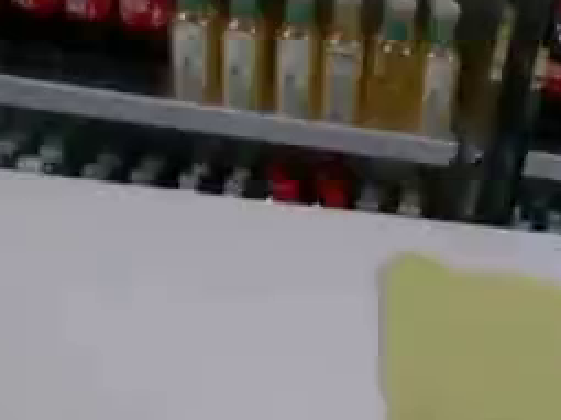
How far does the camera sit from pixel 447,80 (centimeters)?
The camera is 110.0 centimeters from pixel 447,80.

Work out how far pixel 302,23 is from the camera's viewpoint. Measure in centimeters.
Close to 110.3 centimeters.

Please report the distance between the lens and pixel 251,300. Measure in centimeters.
Somewhere near 48.0 centimeters.

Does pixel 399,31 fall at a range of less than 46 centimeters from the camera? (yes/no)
No

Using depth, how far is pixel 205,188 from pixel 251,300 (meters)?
Estimated: 0.771 meters.

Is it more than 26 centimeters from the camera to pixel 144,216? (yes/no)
Yes

